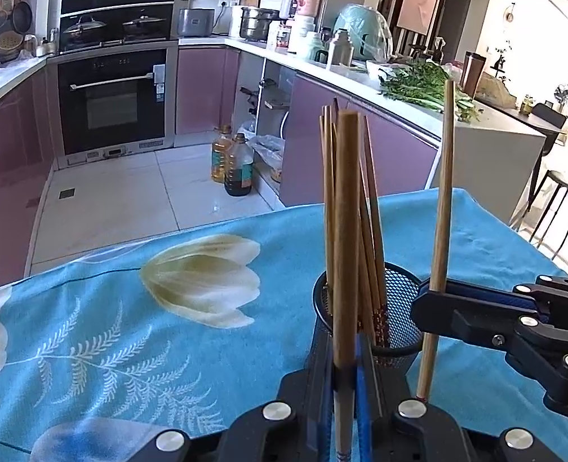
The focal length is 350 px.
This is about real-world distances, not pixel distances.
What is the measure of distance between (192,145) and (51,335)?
235.0 cm

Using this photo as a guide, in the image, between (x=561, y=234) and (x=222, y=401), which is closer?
(x=222, y=401)

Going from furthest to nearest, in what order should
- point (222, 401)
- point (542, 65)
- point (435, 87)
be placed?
1. point (542, 65)
2. point (435, 87)
3. point (222, 401)

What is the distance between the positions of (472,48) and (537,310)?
4.812 meters

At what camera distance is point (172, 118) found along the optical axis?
7.451 feet

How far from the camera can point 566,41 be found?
3602 mm

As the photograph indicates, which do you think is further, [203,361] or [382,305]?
[203,361]

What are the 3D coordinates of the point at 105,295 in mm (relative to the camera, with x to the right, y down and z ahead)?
(-177, 59, 305)

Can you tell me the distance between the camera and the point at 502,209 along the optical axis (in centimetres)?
105.4

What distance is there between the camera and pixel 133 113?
6.951 feet

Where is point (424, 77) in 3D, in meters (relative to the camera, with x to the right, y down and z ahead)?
(0.383, -0.449, 0.865)

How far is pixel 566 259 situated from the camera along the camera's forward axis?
2.190 metres

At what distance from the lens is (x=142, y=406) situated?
231 millimetres

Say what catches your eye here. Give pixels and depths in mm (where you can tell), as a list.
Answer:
- black mesh cup (400,310)
- stool (558,206)
- blue flowered tablecloth (112,341): 276 mm

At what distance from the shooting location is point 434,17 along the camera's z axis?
10.323ft

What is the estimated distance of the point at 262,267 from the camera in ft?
1.227

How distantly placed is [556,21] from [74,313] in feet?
20.663

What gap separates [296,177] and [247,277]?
47.88 inches
